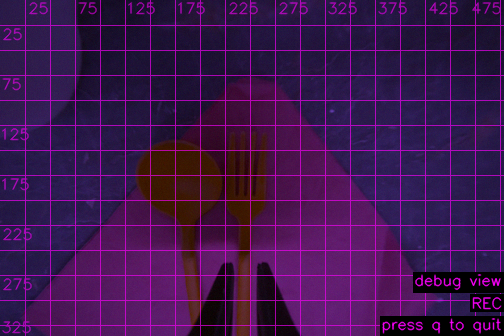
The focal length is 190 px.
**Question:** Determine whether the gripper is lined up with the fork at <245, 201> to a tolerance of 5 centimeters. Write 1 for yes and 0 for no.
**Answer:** 1

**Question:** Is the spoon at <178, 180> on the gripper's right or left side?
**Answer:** left

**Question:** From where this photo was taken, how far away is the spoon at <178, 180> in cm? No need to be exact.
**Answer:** 10 centimeters

